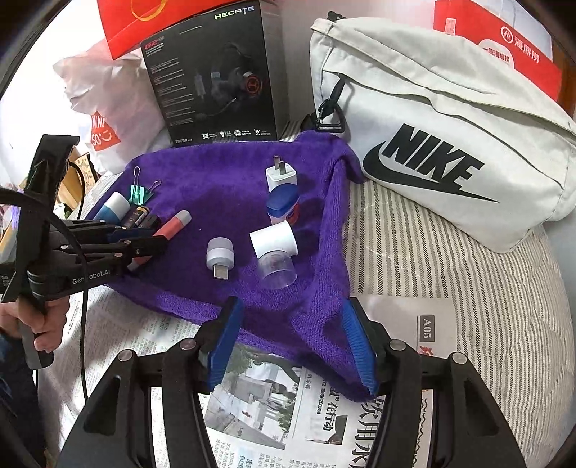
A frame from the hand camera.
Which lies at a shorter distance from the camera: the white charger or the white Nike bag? white Nike bag
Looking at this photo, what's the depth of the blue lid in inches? 6.9
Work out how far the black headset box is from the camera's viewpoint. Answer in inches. 9.4
